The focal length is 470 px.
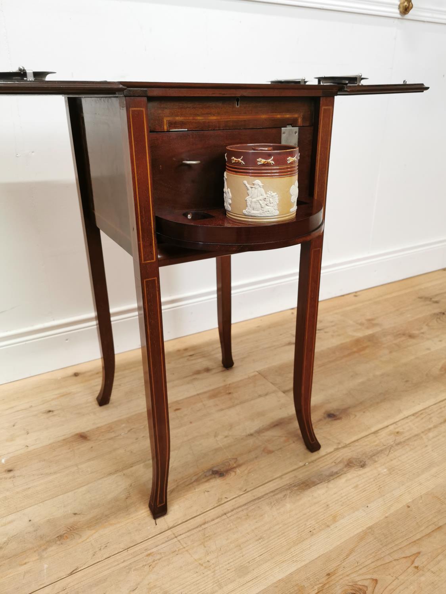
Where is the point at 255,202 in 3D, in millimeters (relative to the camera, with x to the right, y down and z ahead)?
(60, -174, 859)

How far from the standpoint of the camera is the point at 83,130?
112 centimetres

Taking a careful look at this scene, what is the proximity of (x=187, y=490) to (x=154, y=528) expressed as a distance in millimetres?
129

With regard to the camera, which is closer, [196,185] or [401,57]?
[196,185]

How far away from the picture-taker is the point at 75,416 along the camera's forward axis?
4.64 ft

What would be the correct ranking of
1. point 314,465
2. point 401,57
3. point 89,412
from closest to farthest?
point 314,465, point 89,412, point 401,57

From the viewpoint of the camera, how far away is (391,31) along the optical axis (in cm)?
194

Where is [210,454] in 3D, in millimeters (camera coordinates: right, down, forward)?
(-34, 425, 1256)

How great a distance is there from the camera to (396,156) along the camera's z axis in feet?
7.18

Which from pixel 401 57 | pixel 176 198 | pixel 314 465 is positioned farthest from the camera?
pixel 401 57

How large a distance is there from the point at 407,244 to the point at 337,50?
1.06 m

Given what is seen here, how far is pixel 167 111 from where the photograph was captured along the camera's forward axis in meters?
0.84

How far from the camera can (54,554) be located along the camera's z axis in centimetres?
98

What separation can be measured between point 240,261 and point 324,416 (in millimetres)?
744

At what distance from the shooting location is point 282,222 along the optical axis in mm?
867

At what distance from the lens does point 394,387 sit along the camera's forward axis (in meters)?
1.54

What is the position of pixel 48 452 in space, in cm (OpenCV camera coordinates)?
(-48, 43, 127)

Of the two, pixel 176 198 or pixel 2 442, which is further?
pixel 2 442

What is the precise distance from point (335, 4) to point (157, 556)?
6.22ft

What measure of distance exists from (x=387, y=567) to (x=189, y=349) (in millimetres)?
1022

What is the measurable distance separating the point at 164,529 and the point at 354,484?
0.47 m

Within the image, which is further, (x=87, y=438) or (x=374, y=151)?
(x=374, y=151)

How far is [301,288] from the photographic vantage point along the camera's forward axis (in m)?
1.12
